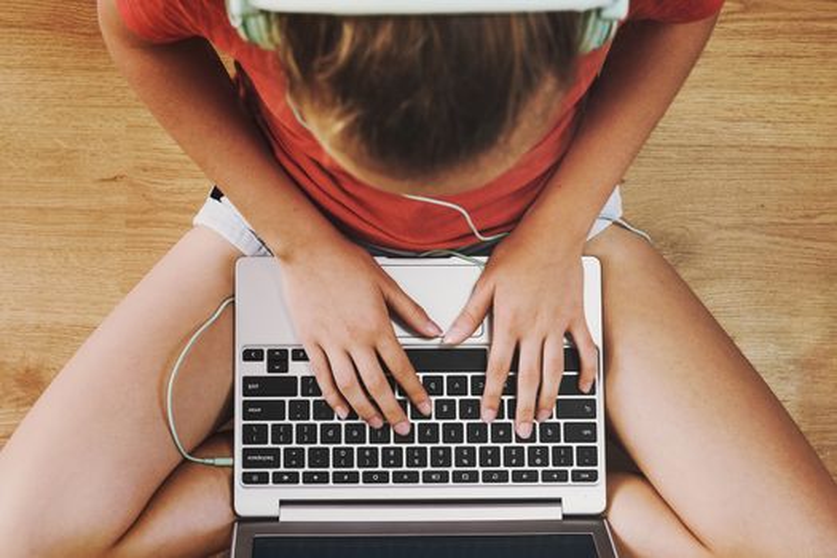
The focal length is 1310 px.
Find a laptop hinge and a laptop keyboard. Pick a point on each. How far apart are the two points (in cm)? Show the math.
Laptop hinge: at (418, 512), depth: about 101.9 cm
Laptop keyboard: at (431, 442), depth: about 102.0 cm
Offset across the image: about 5.5 cm
Depth offset = 102.0 - 101.9 = 0.1 cm
Distance = sqrt(offset across the image^2 + depth offset^2) = sqrt(5.5^2 + 0.1^2) = 5.5 cm
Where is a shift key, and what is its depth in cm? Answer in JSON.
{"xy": [270, 386], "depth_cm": 102.1}
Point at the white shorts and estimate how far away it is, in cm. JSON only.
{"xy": [252, 244], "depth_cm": 106.4}
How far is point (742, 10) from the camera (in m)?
1.23
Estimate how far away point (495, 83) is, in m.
0.72
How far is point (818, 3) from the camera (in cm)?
123.0
